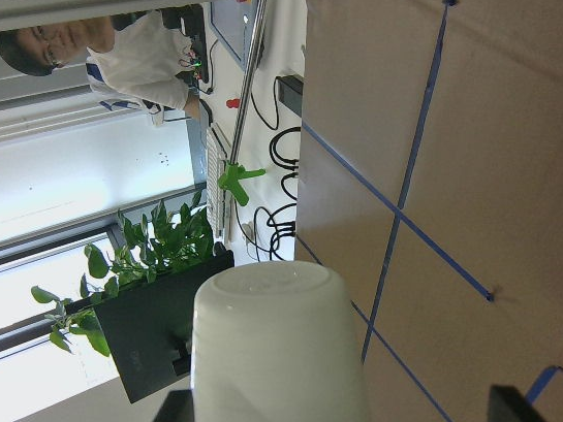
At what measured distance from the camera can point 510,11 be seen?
37.9 cm

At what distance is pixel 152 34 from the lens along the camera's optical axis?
146.1 cm

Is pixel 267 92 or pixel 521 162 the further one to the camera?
pixel 267 92

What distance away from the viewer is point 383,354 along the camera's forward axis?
29.49 inches

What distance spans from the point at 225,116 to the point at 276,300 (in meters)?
1.13

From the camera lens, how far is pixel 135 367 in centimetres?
117.7

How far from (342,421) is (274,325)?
4.2cm

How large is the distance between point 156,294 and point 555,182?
855 millimetres

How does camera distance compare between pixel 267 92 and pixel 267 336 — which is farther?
pixel 267 92

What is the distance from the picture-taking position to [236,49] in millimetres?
1000

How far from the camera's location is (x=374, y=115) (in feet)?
1.89

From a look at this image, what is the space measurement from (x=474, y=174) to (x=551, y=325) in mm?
160

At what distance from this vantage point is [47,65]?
53.67 inches

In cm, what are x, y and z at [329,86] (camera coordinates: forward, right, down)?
(64.6, 6.4, -16.9)

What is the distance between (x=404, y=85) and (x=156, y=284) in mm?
716

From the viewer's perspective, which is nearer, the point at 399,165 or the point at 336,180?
the point at 399,165

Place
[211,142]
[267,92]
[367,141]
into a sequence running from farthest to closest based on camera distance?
[211,142] > [267,92] > [367,141]

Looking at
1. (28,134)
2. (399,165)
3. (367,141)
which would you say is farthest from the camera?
(28,134)

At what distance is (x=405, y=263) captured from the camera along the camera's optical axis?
2.021 feet

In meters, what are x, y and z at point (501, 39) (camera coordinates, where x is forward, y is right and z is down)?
(0.394, 0.184, -0.144)

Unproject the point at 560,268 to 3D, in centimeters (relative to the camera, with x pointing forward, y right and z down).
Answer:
(40.9, 24.7, 5.1)

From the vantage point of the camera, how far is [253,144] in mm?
1140

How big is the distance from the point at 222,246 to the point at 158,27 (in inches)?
28.15
